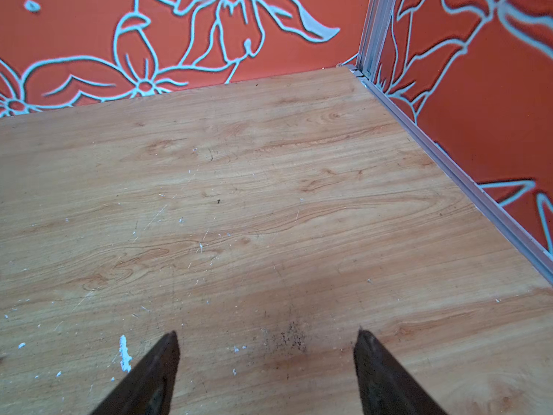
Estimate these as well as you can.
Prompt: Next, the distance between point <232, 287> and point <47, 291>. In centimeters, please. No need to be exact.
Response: I'd say 18 centimetres.

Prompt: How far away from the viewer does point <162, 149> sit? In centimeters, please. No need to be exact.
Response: Point <162, 149> sits about 36 centimetres away.

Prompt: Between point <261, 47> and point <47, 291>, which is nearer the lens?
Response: Point <47, 291> is closer.

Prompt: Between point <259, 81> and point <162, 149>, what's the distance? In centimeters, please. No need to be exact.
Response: Straight line: 23 centimetres.

